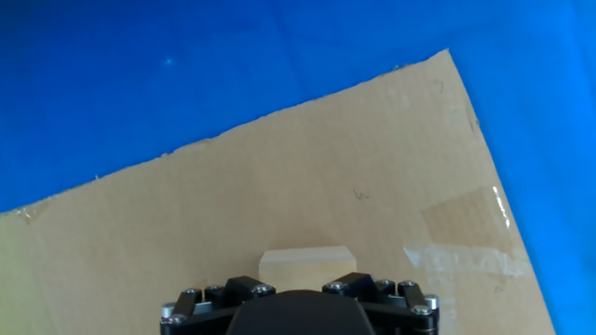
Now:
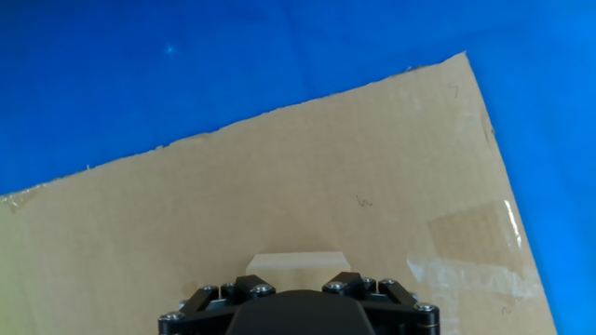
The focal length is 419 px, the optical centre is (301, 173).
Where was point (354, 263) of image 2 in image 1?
[357, 256]
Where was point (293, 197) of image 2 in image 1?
[294, 195]
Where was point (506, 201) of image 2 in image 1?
[494, 187]
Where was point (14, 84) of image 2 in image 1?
[19, 101]
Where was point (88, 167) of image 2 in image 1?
[97, 177]
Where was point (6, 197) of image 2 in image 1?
[20, 210]
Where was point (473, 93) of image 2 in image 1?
[457, 87]
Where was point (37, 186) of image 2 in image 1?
[49, 198]
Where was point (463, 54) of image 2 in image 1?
[446, 51]
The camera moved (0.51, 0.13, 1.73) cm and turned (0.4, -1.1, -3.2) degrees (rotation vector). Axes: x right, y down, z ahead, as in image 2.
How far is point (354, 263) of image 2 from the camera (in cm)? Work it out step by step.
In image 1: (357, 256)
Lens distortion: small
Corrected for the turn = (357, 256) rotated by (-0.4, 1.1, 3.2) degrees = (360, 263)
Shift in x = 360 − 354 = 6 px, too small to triangulate
Depth by eye ≈ 30.0 cm
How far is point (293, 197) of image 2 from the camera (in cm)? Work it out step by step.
In image 1: (294, 195)
Lens distortion: small
Corrected for the turn = (294, 195) rotated by (-0.4, 1.1, 3.2) degrees = (301, 198)
Shift in x = 301 − 293 = 8 px, too small to triangulate
Depth by eye ≈ 30.3 cm
